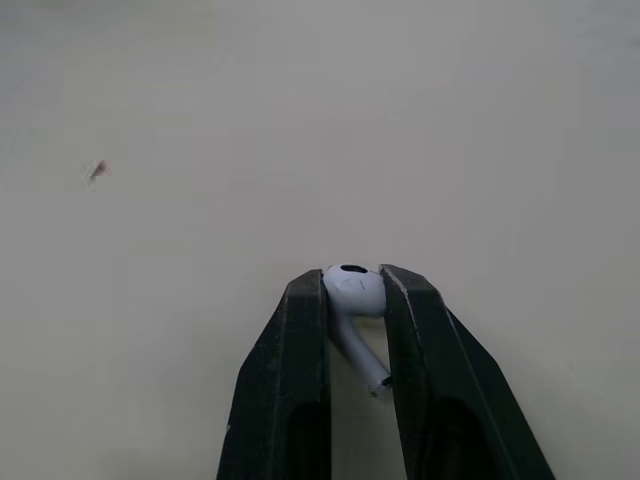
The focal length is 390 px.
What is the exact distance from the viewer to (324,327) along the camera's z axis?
2.81 inches

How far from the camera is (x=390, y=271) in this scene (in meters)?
0.090

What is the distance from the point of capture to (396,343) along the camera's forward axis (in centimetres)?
7.9

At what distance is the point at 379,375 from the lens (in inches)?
3.41

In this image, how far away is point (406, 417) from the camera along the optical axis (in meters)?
0.071

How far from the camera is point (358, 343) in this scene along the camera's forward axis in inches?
3.54

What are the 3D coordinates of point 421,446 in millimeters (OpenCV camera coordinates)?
(17, 34, 64)

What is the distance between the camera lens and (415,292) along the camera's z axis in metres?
0.076

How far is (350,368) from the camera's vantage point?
3.60 inches

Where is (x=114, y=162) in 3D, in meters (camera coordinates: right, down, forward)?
(-0.078, -0.031, 0.148)

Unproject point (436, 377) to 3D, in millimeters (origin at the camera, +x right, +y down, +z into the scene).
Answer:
(18, 21, 62)

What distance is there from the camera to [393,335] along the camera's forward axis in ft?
0.264
